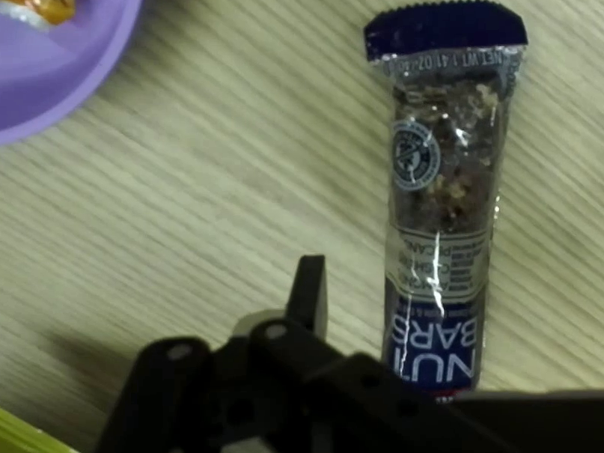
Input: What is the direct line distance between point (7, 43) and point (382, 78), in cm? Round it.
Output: 12
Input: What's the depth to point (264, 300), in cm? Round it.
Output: 20
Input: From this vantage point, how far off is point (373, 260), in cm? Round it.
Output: 19
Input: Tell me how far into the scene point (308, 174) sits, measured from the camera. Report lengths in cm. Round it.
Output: 18
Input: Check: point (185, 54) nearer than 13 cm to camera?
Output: no
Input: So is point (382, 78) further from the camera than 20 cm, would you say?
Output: no
